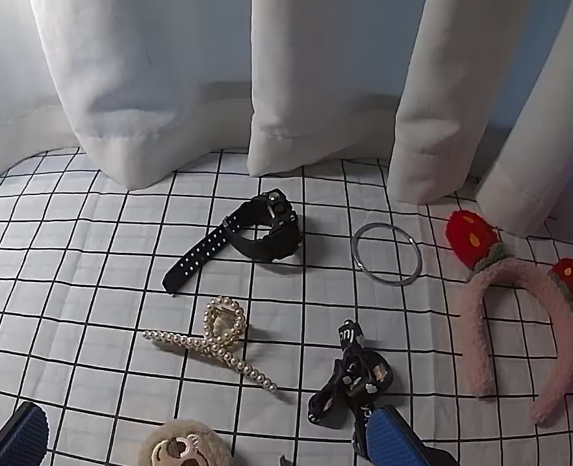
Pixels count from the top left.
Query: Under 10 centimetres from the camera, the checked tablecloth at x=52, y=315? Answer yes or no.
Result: no
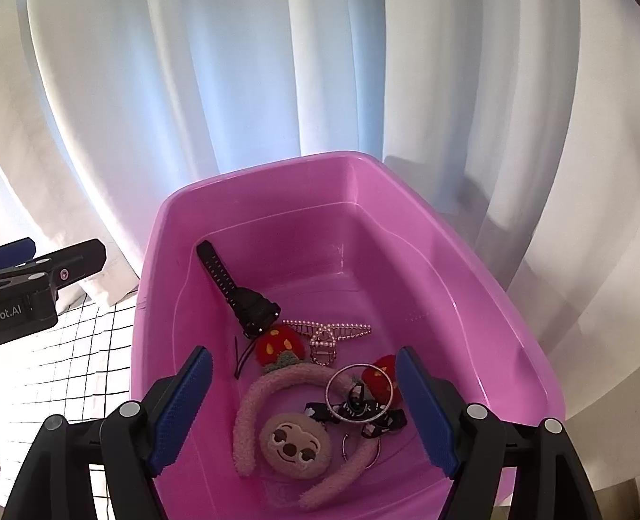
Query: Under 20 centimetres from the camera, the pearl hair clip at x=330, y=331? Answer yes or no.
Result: no
